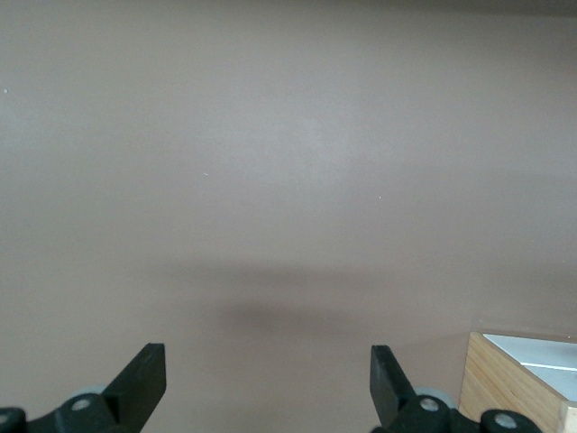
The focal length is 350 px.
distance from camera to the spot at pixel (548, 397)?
~404 millimeters
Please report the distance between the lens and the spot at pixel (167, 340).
~572 millimeters
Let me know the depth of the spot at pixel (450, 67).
~530 millimeters
